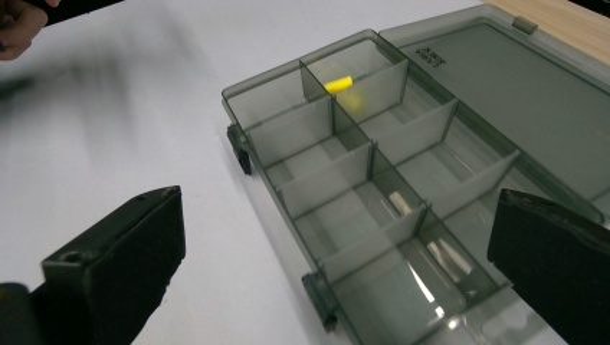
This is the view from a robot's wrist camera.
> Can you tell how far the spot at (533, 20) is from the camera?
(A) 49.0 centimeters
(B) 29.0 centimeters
B
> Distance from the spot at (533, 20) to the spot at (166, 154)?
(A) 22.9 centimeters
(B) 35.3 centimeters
B
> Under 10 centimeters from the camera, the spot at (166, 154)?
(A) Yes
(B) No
B
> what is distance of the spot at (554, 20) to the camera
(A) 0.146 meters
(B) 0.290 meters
B
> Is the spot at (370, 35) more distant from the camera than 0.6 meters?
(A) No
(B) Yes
A
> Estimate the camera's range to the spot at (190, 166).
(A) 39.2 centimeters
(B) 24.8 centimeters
B
